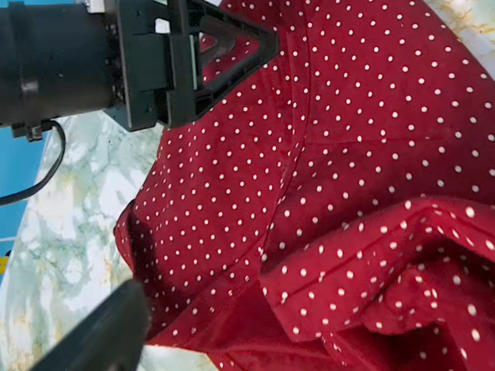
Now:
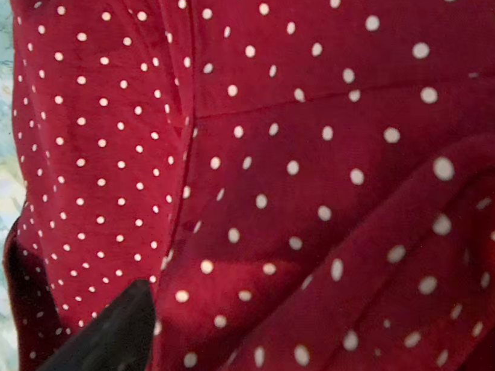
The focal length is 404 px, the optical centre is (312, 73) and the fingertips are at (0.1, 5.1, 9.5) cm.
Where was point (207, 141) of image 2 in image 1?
[308, 153]
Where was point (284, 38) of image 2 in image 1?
[355, 114]
